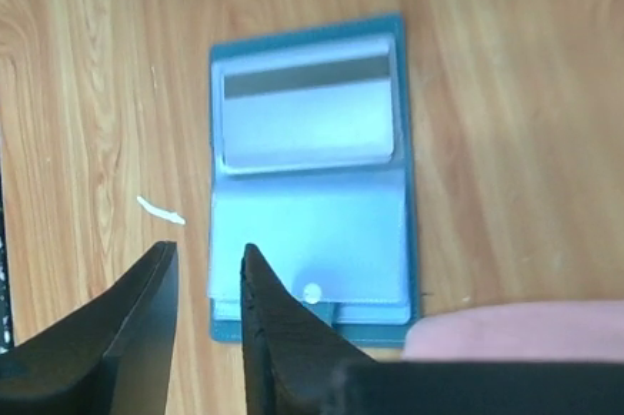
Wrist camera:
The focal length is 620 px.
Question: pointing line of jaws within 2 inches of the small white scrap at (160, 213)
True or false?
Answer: false

